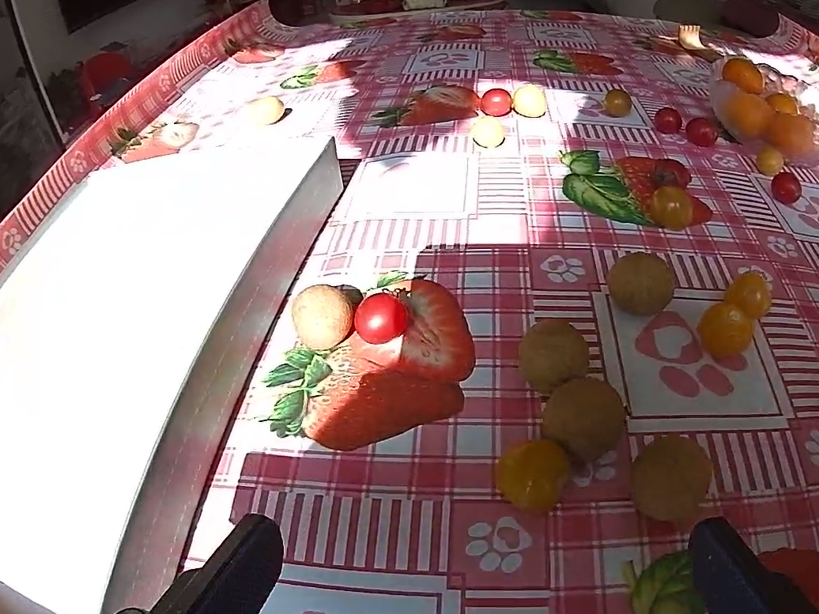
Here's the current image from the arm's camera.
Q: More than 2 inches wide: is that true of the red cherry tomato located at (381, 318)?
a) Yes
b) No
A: b)
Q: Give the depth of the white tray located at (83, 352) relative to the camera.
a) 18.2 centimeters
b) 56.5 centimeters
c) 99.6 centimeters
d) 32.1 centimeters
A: a)
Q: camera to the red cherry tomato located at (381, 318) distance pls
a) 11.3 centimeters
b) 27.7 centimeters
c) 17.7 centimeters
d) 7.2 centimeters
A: c)
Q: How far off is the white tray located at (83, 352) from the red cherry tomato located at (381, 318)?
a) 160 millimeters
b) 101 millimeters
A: a)
